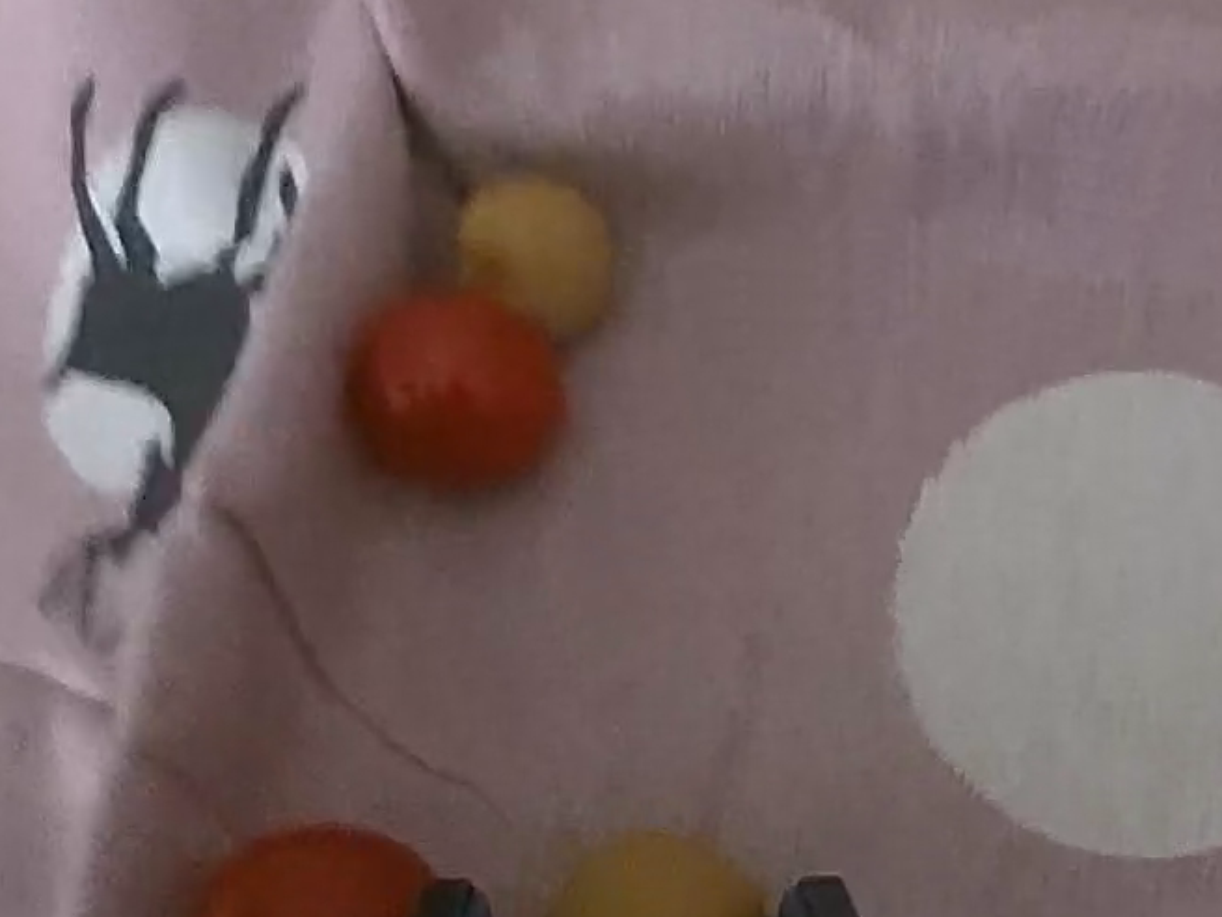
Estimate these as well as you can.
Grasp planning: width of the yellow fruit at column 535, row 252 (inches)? 1.1 in
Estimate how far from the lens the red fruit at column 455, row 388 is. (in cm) 15.7 cm
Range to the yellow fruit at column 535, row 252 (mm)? 166 mm
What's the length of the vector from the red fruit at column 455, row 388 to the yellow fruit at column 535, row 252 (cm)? 2.6 cm
